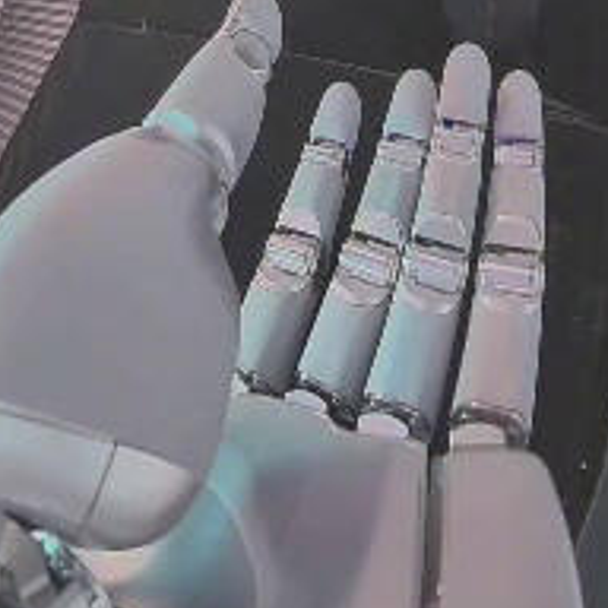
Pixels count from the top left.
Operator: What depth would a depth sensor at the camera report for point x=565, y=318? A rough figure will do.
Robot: about 561 millimetres
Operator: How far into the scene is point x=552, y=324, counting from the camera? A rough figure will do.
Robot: about 566 millimetres
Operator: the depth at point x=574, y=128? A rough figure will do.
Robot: about 568 millimetres
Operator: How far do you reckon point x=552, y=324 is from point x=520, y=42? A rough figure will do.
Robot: about 344 millimetres
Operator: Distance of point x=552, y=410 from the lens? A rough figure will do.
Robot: about 556 millimetres
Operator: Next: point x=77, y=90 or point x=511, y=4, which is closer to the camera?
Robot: point x=511, y=4
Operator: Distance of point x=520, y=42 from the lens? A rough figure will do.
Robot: about 597 millimetres
